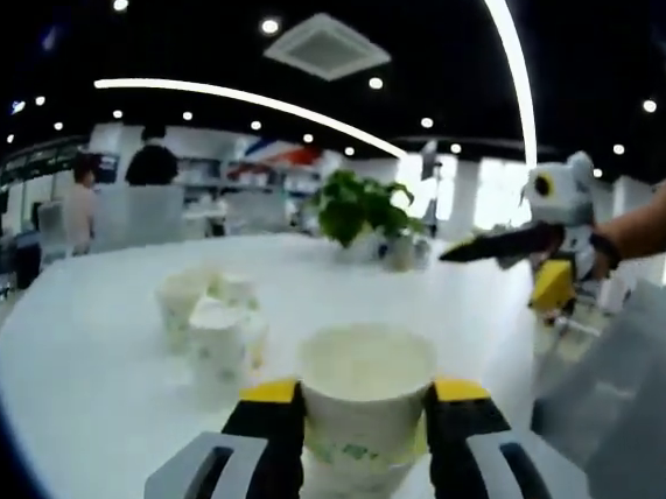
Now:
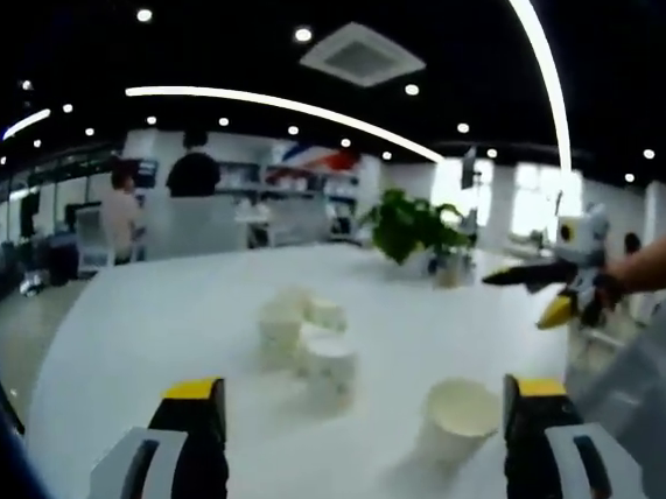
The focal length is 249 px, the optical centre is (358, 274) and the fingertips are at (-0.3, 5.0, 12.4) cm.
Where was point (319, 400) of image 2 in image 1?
[202, 388]
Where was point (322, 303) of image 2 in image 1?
[234, 278]
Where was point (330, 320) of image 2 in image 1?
[240, 296]
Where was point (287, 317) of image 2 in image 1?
[188, 290]
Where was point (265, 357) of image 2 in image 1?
[168, 337]
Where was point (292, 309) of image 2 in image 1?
[195, 282]
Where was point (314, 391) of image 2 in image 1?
[199, 375]
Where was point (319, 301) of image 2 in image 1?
[230, 276]
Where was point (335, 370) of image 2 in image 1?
[215, 349]
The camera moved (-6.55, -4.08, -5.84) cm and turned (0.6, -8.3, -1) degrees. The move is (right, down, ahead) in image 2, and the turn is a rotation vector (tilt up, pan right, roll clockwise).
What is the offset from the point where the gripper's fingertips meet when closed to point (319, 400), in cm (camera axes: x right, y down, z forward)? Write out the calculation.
Same point in image 1: (202, 388)
Lens distortion: too large to triangulate
Depth by eye ≈ 25.6 cm
Right of the camera ≈ -4.5 cm
Down from the camera ≈ 14.4 cm
Offset = (right, down, depth) - fingertips = (-4.5, 14.4, 25.6) - (-0.3, 5.0, 12.4) = (-4.2, 9.4, 13.2) cm
Is that point where the fingertips would close? no
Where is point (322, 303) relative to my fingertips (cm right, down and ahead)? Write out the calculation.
Same point in image 1: (234, 278)
Lens distortion: too large to triangulate
Depth by eye ≈ 37.3 cm
Right of the camera = (x - centre x) * depth / focal length = (322 - 358) * 37.3 / 249 = -5.4 cm
Down from the camera = (y - centre y) * depth / focal length = (303 - 274) * 37.3 / 249 = 4.3 cm
Offset = (right, down, depth) - fingertips = (-5.4, 4.3, 37.3) - (-0.3, 5.0, 12.4) = (-5.1, -0.7, 24.9) cm
Is that point where the fingertips would close? no
